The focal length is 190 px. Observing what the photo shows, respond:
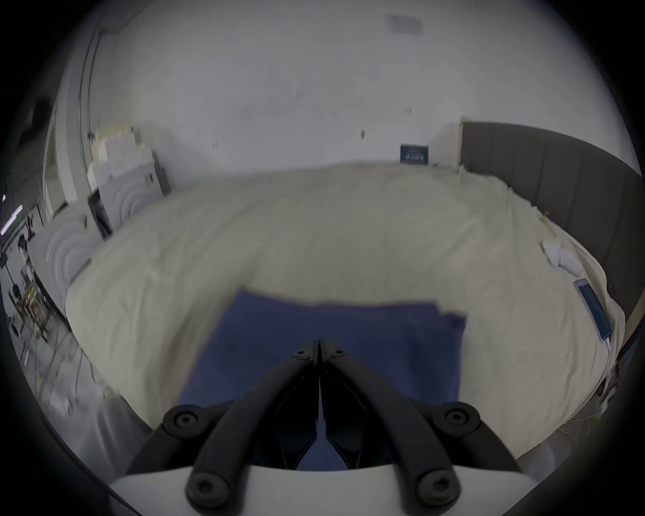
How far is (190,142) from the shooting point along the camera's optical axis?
1020mm

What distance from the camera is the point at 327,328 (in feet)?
0.625

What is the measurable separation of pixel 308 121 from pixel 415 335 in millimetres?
1162

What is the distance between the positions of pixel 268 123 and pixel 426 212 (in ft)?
3.505

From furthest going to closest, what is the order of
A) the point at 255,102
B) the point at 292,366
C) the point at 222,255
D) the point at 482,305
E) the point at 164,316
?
the point at 255,102 > the point at 222,255 > the point at 164,316 > the point at 482,305 > the point at 292,366

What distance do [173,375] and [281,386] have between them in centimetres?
19.1

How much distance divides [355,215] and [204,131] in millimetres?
1334

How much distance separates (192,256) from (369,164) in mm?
877

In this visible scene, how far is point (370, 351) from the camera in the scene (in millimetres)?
162

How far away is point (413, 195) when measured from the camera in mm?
460

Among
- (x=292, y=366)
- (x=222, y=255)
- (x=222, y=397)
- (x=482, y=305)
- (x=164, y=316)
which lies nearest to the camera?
(x=292, y=366)

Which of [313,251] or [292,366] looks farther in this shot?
[313,251]

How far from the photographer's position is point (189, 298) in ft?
0.782

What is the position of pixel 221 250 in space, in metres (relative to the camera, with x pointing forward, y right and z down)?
(0.332, -0.193, -0.015)

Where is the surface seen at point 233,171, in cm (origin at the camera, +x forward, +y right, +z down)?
(114.5, -61.7, -60.1)

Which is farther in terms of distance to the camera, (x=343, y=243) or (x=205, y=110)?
(x=205, y=110)

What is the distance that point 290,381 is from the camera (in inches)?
2.59

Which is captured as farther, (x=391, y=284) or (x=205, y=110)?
(x=205, y=110)

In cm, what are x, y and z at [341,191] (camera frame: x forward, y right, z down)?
(52.2, 5.5, -19.2)

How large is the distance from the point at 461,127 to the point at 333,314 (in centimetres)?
122.4

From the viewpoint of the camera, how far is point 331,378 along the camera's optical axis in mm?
76

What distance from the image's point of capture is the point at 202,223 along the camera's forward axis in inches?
17.80

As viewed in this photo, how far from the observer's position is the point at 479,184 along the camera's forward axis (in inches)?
20.41
